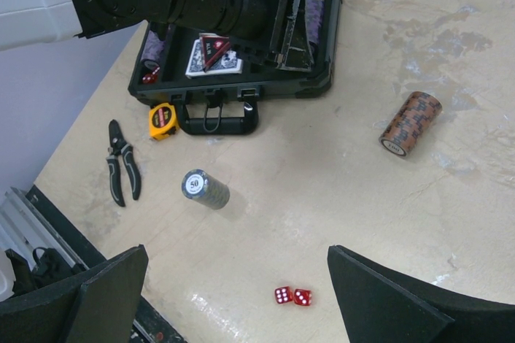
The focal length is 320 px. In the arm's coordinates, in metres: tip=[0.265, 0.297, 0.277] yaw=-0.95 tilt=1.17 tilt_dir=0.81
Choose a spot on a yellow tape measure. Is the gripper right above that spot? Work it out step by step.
Yellow tape measure: pixel (162, 120)
Going straight down, the gripper lands at: (326, 281)
Error right in the image ≈ -0.235 m
Error up in the image ≈ 0.258 m
Image right, in the arm's axes = (cos(yaw), sin(yaw)) = (cos(-0.95), sin(-0.95)) = (0.582, -0.813)
Image up, in the arm's axes = (-sin(yaw), cos(yaw)) = (0.813, 0.582)
Move = error right * image right + error up * image up = -0.235 * (0.582, -0.813) + 0.258 * (0.813, 0.582) = (0.073, 0.341) m
Goal = tip + move = (0.265, 0.297) + (0.073, 0.341) = (0.338, 0.638) m
Length of the move = sqrt(0.073^2 + 0.341^2) = 0.349 m
Lined up (within 0.02 m)? 0.349 >= 0.02, so no
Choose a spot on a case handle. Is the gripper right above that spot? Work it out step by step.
Case handle: pixel (222, 125)
Going straight down, the gripper lands at: (326, 281)
Error right in the image ≈ -0.122 m
Error up in the image ≈ 0.221 m
Image right, in the arm's axes = (cos(yaw), sin(yaw)) = (cos(-0.95), sin(-0.95)) = (0.582, -0.813)
Image up, in the arm's axes = (-sin(yaw), cos(yaw)) = (0.813, 0.582)
Move = error right * image right + error up * image up = -0.122 * (0.582, -0.813) + 0.221 * (0.813, 0.582) = (0.109, 0.228) m
Goal = tip + move = (0.265, 0.297) + (0.109, 0.228) = (0.374, 0.525) m
Length of the move = sqrt(0.109^2 + 0.228^2) = 0.253 m
Lined up (within 0.02 m)? 0.253 >= 0.02, so no
